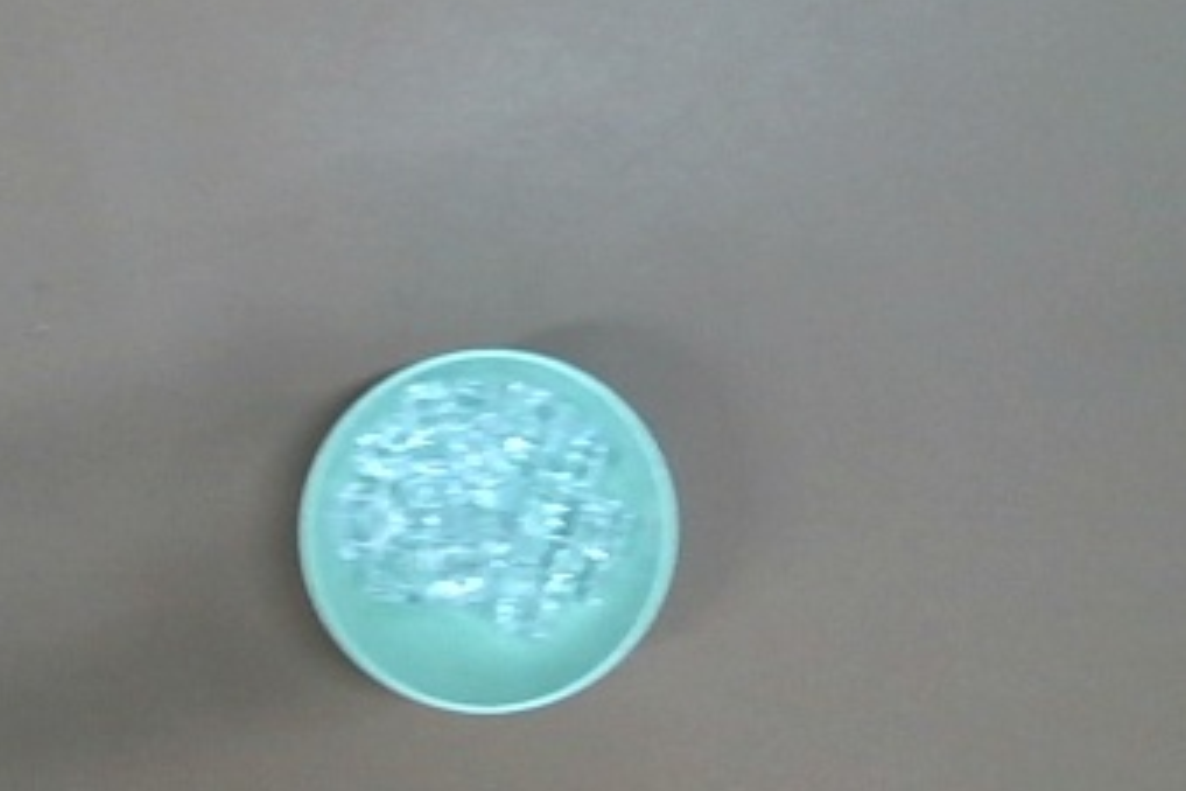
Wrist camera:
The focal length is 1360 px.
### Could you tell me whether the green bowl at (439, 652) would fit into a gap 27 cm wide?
Yep

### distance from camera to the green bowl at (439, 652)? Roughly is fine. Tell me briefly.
The depth of the green bowl at (439, 652) is 52 cm.

